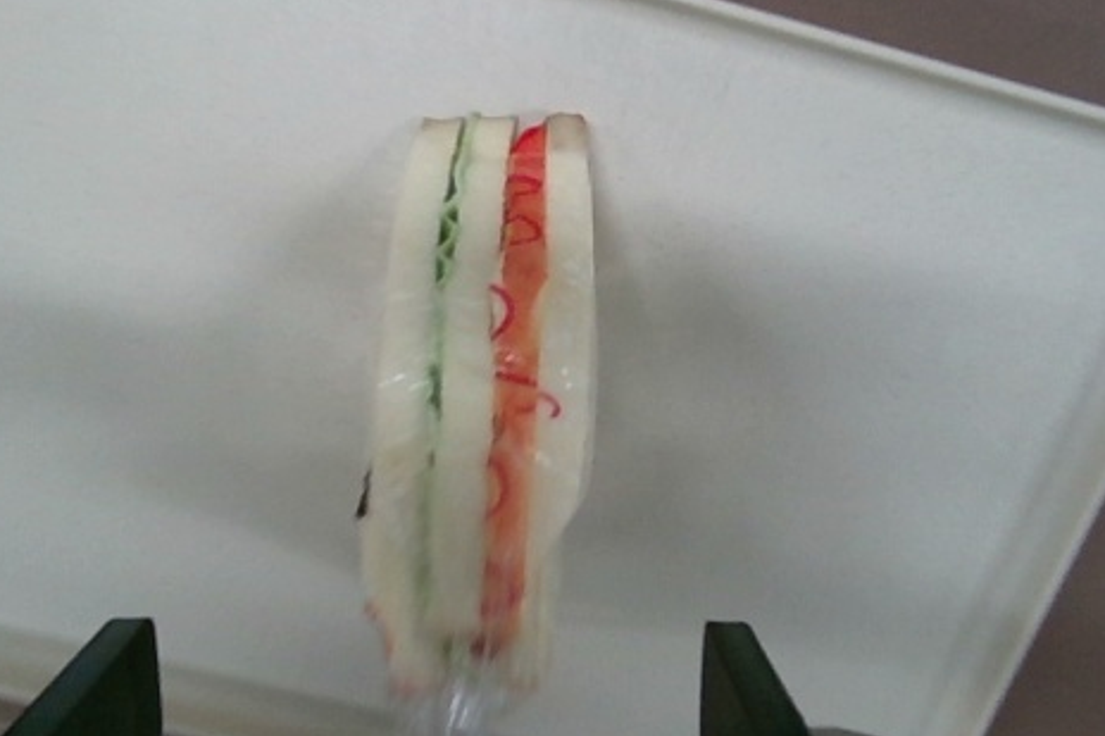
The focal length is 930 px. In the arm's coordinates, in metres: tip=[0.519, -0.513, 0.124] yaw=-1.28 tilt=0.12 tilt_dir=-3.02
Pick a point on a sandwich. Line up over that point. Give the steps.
Sandwich: at (479, 401)
Going straight down, the gripper lands at: (450, 547)
Gap right in the image ≈ 0.006 m
Gap up in the image ≈ 0.026 m
Image right, in the arm's axes = (cos(yaw), sin(yaw)) = (cos(-1.28), sin(-1.28)) = (0.287, -0.958)
Image up, in the arm's axes = (-sin(yaw), cos(yaw)) = (0.958, 0.287)
Move = gap right × image right + gap up × image up = 0.006 × (0.287, -0.958) + 0.026 × (0.958, 0.287) = (0.027, 0.002) m
Goal = tip + move = (0.519, -0.513) + (0.027, 0.002) = (0.546, -0.511) m
Distance to move = √(0.027² + 0.002²) = 0.027 m
Lined up already (within 0.02 m)? 0.027 ≥ 0.02, so no
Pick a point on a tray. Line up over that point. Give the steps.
Tray: at (98, 232)
Going straight down, the gripper lands at: (450, 547)
Gap right in the image ≈ -0.106 m
Gap up in the image ≈ 0.053 m
Image right, in the arm's axes = (cos(yaw), sin(yaw)) = (cos(-1.28), sin(-1.28)) = (0.287, -0.958)
Image up, in the arm's axes = (-sin(yaw), cos(yaw)) = (0.958, 0.287)
Move = gap right × image right + gap up × image up = -0.106 × (0.287, -0.958) + 0.053 × (0.958, 0.287) = (0.020, 0.117) m
Goal = tip + move = (0.519, -0.513) + (0.020, 0.117) = (0.539, -0.396) m
Distance to move = √(0.020² + 0.117²) = 0.119 m
Lined up already (within 0.02 m)? 0.119 ≥ 0.02, so no
